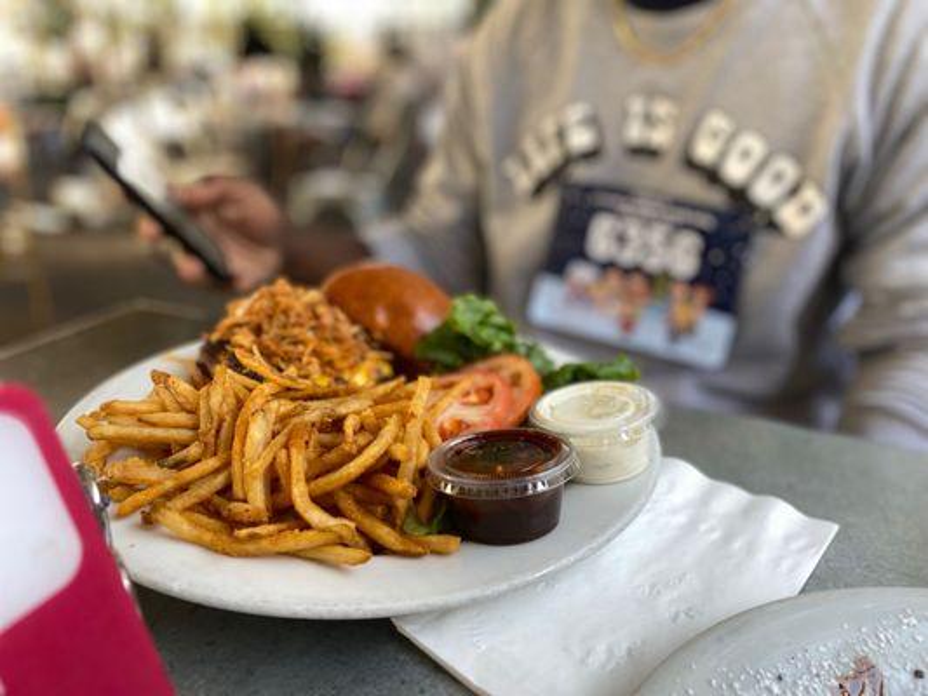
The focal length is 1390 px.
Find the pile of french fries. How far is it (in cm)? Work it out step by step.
Location: (277, 463)
Endpoints: (86, 453), (423, 477)
Size in the image = √((423 - 86)² + (477 - 453)²) = 338 px
Real size ≈ 15.9 cm
Depth = focal length · real size / size in the image = 1390 · 15.9 / 338 = 65.4 cm
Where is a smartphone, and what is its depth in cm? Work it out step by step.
Location: (154, 197)
Endpoints: (86, 127), (230, 281)
Size in the image = √((230 - 86)² + (281 - 127)²) = 211 px
Real size ≈ 13.4 cm
Depth = focal length · real size / size in the image = 1390 · 13.4 / 211 = 88.3 cm
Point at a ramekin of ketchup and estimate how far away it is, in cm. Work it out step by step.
Location: (504, 482)
Endpoints: (430, 484), (575, 472)
Size in the image = √((575 - 430)² + (484 - 472)²) = 145 px
Real size ≈ 6.7 cm
Depth = focal length · real size / size in the image = 1390 · 6.7 / 145 = 64.2 cm
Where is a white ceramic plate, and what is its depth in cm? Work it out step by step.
Location: (350, 583)
Endpoints: (115, 531), (606, 542)
Size in the image = √((606 - 115)² + (542 - 531)²) = 491 px
Real size ≈ 21.6 cm
Depth = focal length · real size / size in the image = 1390 · 21.6 / 491 = 61.1 cm
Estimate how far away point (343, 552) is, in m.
0.613
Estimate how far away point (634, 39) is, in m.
1.104
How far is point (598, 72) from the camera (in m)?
1.119
